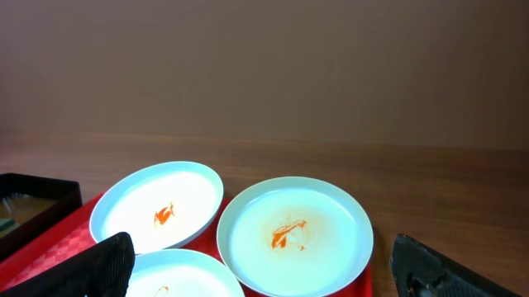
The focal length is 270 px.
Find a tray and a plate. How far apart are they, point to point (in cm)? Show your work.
Tray: at (64, 240), depth ~ 35.8 cm
Plate: at (294, 231), depth ~ 33.9 cm
Gap in the image plane ~ 30.8 cm
Depth gap = 35.8 - 33.9 = 1.9 cm
Distance = sqrt(gap in the image plane**2 + depth gap**2) = sqrt(30.8**2 + 1.9**2) = 30.9 cm
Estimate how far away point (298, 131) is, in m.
0.627
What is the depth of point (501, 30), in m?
0.474
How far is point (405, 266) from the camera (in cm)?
8.5
